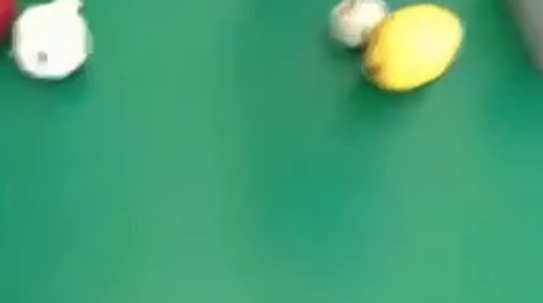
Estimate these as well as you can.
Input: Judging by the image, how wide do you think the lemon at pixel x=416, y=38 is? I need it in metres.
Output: ~0.066 metres
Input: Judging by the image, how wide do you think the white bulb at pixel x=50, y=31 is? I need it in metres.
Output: ~0.045 metres
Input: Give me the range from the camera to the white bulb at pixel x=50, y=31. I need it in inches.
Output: ~15.4 inches
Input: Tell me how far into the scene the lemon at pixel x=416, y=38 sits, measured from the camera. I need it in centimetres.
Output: ~40.9 centimetres
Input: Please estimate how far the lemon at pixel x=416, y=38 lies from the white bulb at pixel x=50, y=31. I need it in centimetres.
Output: ~22.0 centimetres
